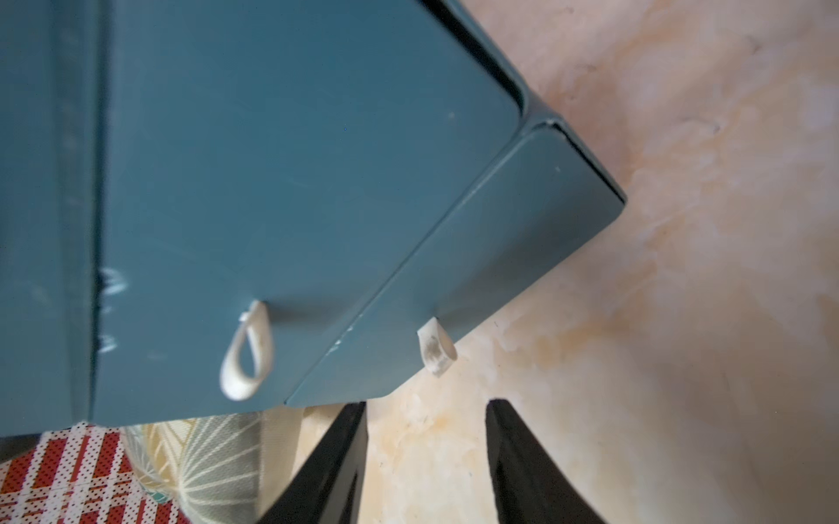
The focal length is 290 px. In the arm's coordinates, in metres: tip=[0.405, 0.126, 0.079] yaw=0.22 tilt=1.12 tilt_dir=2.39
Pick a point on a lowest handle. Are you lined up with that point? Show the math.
Lowest handle: pixel (436, 346)
Where the gripper would land, going straight down: (533, 414)
Gap right in the image ≈ -0.015 m
Gap up in the image ≈ 0.026 m
Image right, in the arm's axes = (cos(yaw), sin(yaw)) = (cos(0.22), sin(0.22)) = (0.976, 0.218)
Image up, in the arm's axes = (-sin(yaw), cos(yaw)) = (-0.218, 0.976)
Move = gap right · image right + gap up · image up = -0.015 · (0.976, 0.218) + 0.026 · (-0.218, 0.976) = (-0.020, 0.022) m
New position = tip + move = (0.405, 0.126) + (-0.020, 0.022) = (0.385, 0.148) m
Length of the move = √((-0.020)² + 0.022²) = 0.030 m
Lined up (within 0.02 m)? 0.030 ≥ 0.02, so no
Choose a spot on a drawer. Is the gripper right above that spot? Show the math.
Drawer: pixel (272, 181)
Where the gripper would land, going straight down: (533, 414)
Gap right in the image ≈ 0.018 m (measured parallel to the ground, though from here the point appears left of the landing spot)
Gap up in the image ≈ 0.050 m
Image right, in the arm's axes = (cos(yaw), sin(yaw)) = (cos(0.22), sin(0.22)) = (0.976, 0.218)
Image up, in the arm's axes = (-sin(yaw), cos(yaw)) = (-0.218, 0.976)
Move = gap right · image right + gap up · image up = 0.018 · (0.976, 0.218) + 0.050 · (-0.218, 0.976) = (0.007, 0.053) m
New position = tip + move = (0.405, 0.126) + (0.007, 0.053) = (0.412, 0.179) m
Length of the move = √(0.007² + 0.053²) = 0.053 m
Lined up (within 0.02 m)? 0.053 ≥ 0.02, so no
